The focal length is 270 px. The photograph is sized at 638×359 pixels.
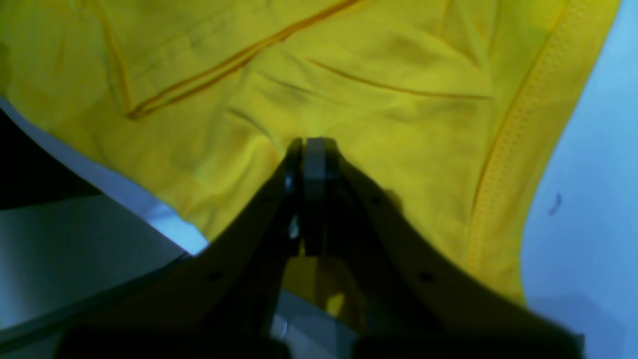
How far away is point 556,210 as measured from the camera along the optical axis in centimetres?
11.1

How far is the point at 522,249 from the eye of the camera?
11.7cm

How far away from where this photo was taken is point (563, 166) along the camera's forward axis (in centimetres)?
10.9

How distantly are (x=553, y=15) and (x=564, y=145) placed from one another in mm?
51

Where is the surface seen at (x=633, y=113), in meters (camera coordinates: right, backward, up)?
(0.117, -0.100, 0.025)

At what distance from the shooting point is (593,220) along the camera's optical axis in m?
0.11

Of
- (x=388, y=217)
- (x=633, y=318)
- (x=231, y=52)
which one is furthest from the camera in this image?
(x=231, y=52)

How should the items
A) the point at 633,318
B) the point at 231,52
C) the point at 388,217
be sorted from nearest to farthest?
the point at 388,217
the point at 633,318
the point at 231,52

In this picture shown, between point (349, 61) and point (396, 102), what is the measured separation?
0.03 m

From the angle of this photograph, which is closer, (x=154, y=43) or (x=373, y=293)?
(x=373, y=293)

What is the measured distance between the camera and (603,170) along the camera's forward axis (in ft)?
0.34

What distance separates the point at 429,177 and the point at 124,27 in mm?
216

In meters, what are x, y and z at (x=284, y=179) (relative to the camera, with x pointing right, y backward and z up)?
(-0.012, -0.092, 0.000)

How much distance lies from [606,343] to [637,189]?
6.4 centimetres

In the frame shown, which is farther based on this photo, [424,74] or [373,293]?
[424,74]

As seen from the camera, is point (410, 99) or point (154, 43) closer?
point (410, 99)

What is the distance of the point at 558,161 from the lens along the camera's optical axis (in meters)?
0.11

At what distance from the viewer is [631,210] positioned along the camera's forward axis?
0.10 meters

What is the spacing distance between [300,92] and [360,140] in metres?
0.04

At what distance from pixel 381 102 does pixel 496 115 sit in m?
0.05

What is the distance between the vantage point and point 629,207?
0.10 m

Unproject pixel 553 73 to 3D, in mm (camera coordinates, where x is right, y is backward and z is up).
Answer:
(92, -106, 42)

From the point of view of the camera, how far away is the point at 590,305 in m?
0.11
